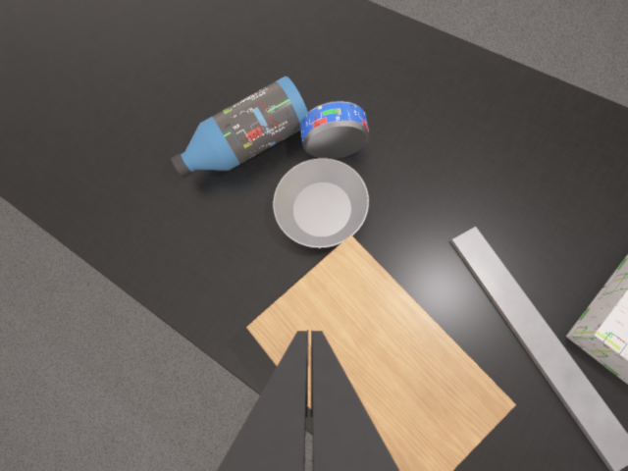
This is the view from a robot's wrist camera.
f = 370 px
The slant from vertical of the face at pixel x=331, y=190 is 90 deg.
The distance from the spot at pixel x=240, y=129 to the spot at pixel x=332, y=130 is 5 in.
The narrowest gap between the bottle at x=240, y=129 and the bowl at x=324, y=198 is 2 in.
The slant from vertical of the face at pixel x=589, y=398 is 90 deg.
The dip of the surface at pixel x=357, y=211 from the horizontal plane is 52 deg.
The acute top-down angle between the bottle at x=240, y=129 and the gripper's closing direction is 31 deg.
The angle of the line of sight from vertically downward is 18 deg.
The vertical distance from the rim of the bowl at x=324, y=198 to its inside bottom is 1 in.
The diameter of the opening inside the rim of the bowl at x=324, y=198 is 5 in.
